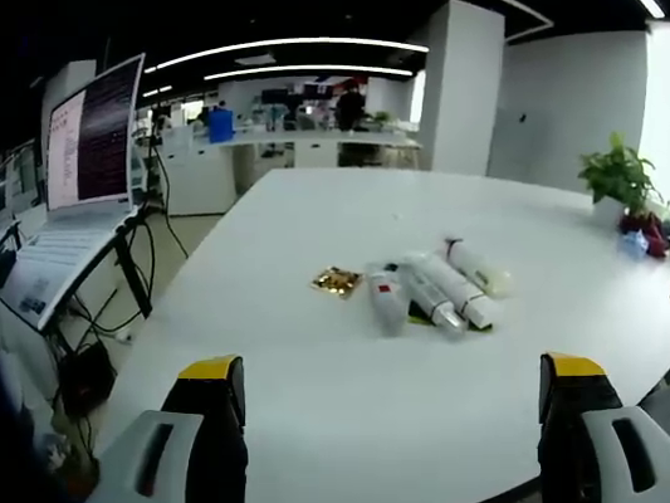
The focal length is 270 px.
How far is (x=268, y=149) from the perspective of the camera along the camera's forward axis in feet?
14.916

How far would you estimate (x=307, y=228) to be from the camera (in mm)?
578

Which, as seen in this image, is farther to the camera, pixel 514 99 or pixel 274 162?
pixel 274 162

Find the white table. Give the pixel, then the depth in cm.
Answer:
(336, 400), 23.2 cm

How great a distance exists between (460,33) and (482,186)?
2.218 meters

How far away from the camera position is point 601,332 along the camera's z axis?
241 mm

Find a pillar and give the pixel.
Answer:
(466, 87)

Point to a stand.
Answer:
(133, 277)

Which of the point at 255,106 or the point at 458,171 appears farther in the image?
the point at 255,106

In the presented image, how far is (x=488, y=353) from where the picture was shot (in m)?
0.263

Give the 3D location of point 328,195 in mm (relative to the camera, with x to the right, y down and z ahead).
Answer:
(-21, -166, 786)

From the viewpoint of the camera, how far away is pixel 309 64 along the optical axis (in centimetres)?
475.3

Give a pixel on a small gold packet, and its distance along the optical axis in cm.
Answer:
[336,281], 40.7 cm

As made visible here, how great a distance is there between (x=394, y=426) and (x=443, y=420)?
4.8 cm

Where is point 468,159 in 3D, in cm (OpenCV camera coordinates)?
(145.2, -104.2, 256.5)

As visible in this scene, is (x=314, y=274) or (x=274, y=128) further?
(x=274, y=128)

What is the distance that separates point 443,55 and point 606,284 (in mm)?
2758

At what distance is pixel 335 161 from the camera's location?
2.349m

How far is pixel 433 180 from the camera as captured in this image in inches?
39.02

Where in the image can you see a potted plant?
(619,175)

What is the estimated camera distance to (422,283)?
0.343 m

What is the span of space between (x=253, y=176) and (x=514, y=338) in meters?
3.315
